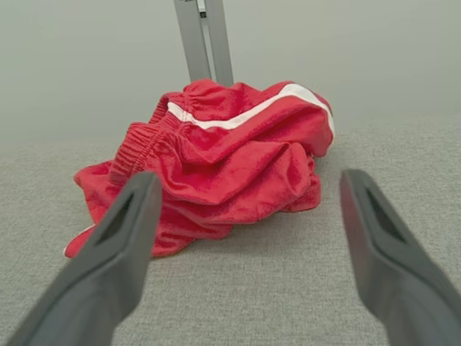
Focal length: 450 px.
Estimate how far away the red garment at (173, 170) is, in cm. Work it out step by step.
Actual span ≈ 19.5 cm
Opposite edges: (86, 199), (332, 119)
Span in pixels = √((332 - 86)² + (199 - 119)²) = 259 px
Depth = focal length × actual span / span in pixels = 450 × 19.5 / 259 = 33.9 cm
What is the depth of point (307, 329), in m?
0.251
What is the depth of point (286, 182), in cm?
28.2
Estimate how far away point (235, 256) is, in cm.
30.8
